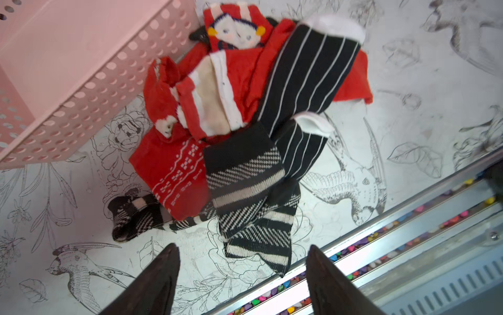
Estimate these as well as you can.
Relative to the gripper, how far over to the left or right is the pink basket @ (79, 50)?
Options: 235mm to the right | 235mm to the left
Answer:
235mm to the left
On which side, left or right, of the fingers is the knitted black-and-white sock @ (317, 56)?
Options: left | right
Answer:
right
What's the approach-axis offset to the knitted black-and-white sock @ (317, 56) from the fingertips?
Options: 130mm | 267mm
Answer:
130mm
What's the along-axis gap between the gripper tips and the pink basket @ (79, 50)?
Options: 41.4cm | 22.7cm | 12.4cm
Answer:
22.7cm
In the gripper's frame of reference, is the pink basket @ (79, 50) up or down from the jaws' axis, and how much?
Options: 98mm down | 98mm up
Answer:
98mm up
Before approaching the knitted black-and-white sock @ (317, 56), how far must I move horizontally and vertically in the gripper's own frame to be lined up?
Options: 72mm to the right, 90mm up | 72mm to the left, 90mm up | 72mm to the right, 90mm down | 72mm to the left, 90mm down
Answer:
72mm to the right, 90mm up
